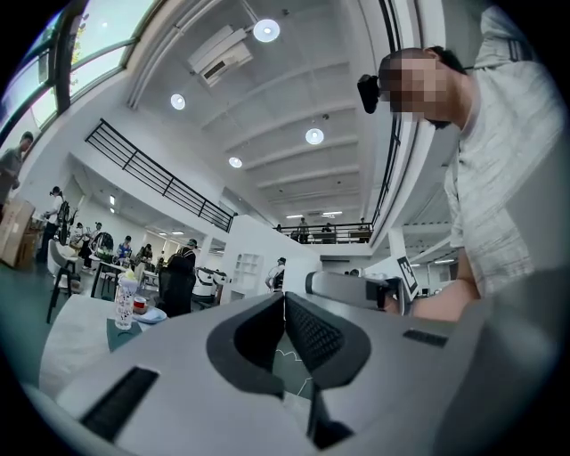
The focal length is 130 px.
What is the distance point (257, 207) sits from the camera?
766.6 centimetres

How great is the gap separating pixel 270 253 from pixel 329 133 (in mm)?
4765

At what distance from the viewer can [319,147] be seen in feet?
15.430

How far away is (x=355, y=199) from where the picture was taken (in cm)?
698.7

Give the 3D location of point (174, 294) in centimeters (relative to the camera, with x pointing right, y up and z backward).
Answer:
(-135.6, -82.6, -127.8)

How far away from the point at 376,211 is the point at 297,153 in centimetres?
370.9

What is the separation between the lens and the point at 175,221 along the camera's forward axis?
4019 millimetres

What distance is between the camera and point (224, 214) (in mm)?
5796

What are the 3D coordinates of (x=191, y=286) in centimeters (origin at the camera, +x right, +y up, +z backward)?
(-124.4, -78.8, -149.9)

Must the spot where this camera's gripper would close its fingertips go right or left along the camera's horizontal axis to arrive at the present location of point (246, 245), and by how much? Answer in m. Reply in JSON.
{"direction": "left", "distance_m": 1.446}

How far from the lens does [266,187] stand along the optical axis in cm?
714.9

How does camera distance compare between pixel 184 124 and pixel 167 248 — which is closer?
pixel 184 124

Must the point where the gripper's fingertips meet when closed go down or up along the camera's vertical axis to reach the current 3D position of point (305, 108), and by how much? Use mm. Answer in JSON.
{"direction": "up", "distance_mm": 3917}

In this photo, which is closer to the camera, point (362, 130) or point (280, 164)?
point (362, 130)

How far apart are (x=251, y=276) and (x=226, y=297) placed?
3.423 ft

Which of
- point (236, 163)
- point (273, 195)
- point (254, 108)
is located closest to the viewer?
point (254, 108)

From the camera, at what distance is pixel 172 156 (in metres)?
3.494

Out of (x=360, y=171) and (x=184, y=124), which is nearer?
(x=184, y=124)

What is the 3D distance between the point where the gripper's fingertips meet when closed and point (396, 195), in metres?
2.732

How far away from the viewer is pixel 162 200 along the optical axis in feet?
10.705

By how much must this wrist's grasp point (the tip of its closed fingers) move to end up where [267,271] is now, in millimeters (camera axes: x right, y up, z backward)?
(-544, -1341, -4016)

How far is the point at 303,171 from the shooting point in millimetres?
5991

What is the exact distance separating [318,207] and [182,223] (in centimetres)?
714.8

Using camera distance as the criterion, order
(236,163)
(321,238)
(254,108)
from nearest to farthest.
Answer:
(254,108), (236,163), (321,238)

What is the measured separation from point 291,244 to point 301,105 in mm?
4547

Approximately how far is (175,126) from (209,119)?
1.311 metres

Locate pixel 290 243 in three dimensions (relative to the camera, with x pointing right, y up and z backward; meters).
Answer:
(0.198, -0.525, -4.282)
